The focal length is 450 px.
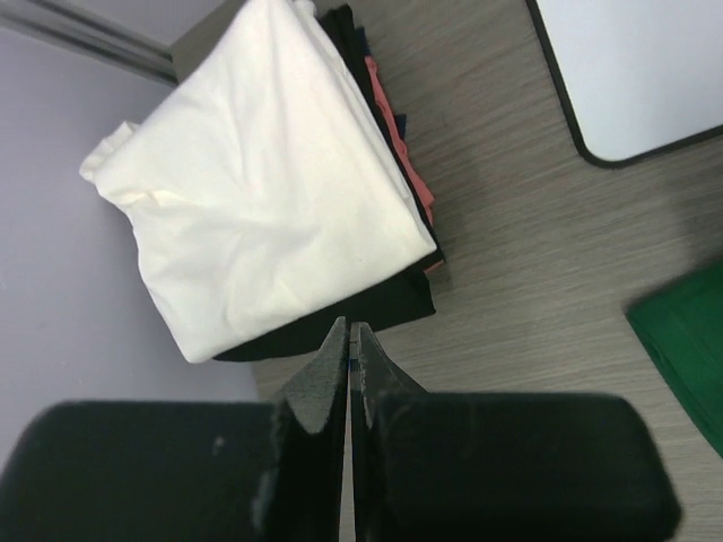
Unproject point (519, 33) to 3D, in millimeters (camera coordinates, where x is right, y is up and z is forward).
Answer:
(113, 174, 318)

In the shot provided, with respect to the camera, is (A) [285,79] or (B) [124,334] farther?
(B) [124,334]

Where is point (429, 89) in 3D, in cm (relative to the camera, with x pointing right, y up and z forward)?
(5.4, 14.7, 35.2)

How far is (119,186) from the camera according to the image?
0.36 metres

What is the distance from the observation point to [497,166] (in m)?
0.33

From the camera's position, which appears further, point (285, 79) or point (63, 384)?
point (63, 384)

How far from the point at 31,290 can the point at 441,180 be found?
324 mm

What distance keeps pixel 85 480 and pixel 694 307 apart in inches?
12.77

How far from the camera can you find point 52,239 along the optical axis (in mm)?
352

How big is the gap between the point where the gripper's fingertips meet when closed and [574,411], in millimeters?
117

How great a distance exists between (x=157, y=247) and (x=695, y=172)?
15.06 inches

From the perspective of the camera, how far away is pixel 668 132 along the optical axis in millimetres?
278

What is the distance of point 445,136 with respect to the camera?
34.9cm

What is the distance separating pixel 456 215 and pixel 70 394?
0.33 m

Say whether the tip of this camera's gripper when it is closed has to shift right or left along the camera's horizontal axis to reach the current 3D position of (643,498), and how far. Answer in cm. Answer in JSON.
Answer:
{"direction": "right", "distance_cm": 2.3}

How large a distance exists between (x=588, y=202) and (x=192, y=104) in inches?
11.94

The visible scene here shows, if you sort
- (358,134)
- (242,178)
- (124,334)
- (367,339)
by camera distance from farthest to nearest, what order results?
(124,334)
(242,178)
(358,134)
(367,339)

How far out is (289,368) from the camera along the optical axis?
0.44 metres

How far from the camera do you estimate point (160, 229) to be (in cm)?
35.7

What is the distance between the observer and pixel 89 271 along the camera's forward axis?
370 mm

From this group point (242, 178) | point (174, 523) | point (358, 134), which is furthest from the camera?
point (242, 178)

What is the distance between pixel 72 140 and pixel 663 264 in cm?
47.9

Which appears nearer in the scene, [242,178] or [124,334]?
[242,178]

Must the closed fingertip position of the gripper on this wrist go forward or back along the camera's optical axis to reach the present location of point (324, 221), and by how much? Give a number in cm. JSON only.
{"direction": "forward", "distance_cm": 14.2}

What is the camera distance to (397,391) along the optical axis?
0.09 m

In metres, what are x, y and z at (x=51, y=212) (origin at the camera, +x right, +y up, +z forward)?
(-0.253, 0.049, 0.357)

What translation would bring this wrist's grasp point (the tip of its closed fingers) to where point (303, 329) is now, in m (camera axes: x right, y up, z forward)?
(-0.043, -0.025, 0.199)
